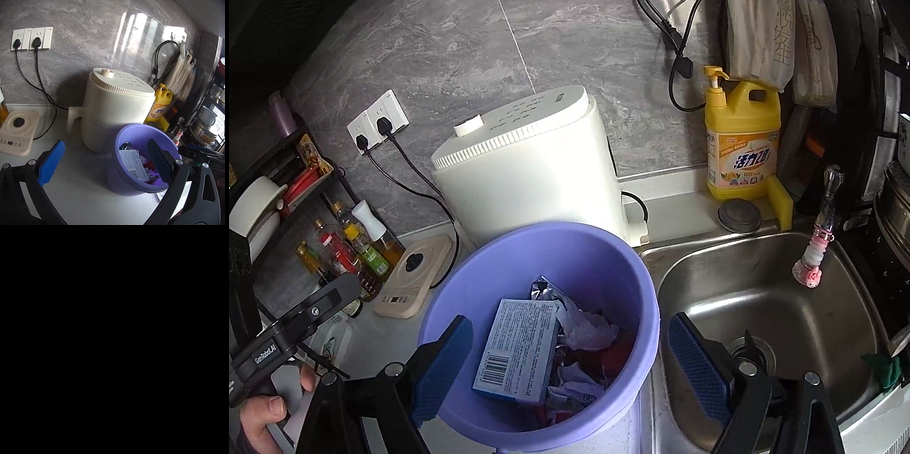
(1) Q: distance between the white appliance near [117, 107] and the spot at [91, 99]? Use a full sentence.
Solution: The distance of the white appliance near [117, 107] from the spot at [91, 99] is about 0.077 m.
(2) How far off is the spot at [91, 99] from whoever took this picture? Use a full sentence.
Solution: The spot at [91, 99] appears at a camera distance of 0.286 m.
(3) Which has the larger depth value, the white appliance near [117, 107] or the spot at [84, 84]? Use a full sentence.
Solution: Between the white appliance near [117, 107] and the spot at [84, 84], the greater distance from the camera belongs to the spot at [84, 84].
(4) Less than 0.7 m from the camera: is that where the spot at [154, 44] is?
Solution: Yes.
(5) How far is the spot at [19, 87] away from the spot at [154, 44]? Use a full sentence.
Solution: Measured in 3D, the distance from the spot at [19, 87] to the spot at [154, 44] is 0.651 m.
(6) what is distance between the spot at [84, 84] and the spot at [156, 68]
Use a full sentence.
Solution: In the real scene, the spot at [84, 84] and the spot at [156, 68] are separated by 0.363 m, point to point.
